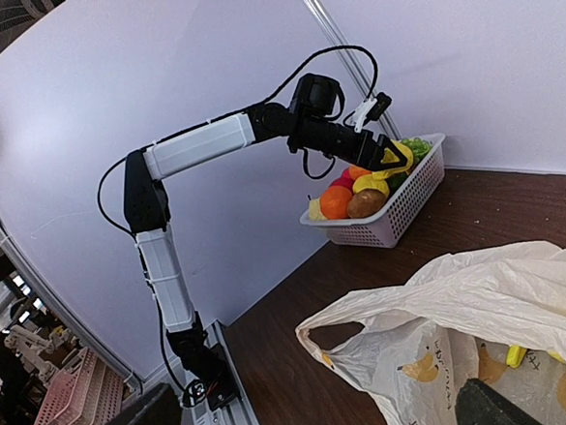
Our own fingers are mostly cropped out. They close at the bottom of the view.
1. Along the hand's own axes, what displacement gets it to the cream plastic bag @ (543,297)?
right: 8.0 in, down: 2.5 in and forward: 5.2 in
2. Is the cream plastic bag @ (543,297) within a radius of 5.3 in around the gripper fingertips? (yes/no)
no
